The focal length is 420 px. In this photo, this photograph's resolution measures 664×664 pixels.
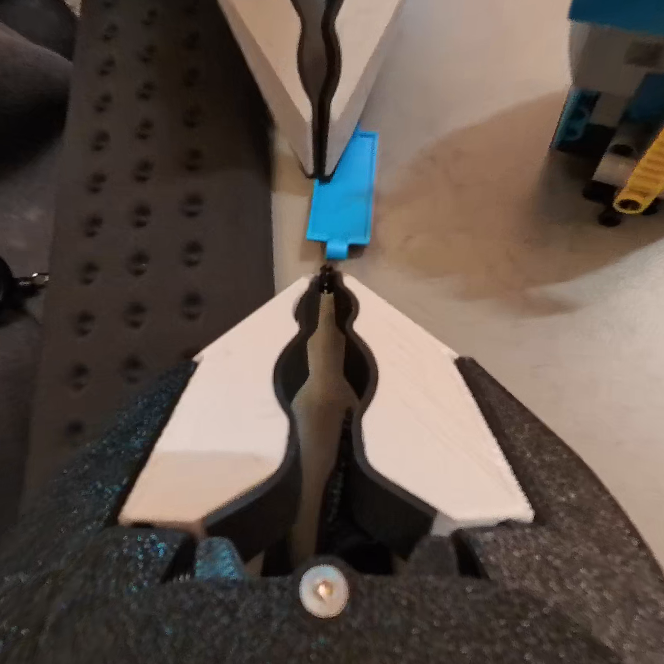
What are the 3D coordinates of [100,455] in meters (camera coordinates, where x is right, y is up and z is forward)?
(-0.040, -0.021, 0.073)

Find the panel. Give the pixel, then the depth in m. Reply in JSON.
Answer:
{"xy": [344, 198], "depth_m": 0.166}

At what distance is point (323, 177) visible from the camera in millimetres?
166

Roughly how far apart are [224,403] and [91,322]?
111 millimetres

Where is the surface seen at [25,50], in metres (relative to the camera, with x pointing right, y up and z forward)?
(-0.145, 0.133, 0.195)

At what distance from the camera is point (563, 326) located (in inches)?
5.57

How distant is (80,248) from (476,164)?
0.164 metres

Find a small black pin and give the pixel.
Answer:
(325, 272)

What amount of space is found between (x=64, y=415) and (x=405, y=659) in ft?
0.511

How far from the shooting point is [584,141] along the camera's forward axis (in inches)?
5.55

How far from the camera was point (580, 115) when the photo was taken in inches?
4.91

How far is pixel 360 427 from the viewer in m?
0.079

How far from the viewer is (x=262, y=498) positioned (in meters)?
0.069

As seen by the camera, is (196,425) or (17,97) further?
(17,97)

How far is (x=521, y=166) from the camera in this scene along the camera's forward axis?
0.516 feet

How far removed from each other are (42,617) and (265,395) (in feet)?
0.150

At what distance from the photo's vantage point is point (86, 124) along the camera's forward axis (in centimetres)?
19.1

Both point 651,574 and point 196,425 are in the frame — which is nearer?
point 651,574
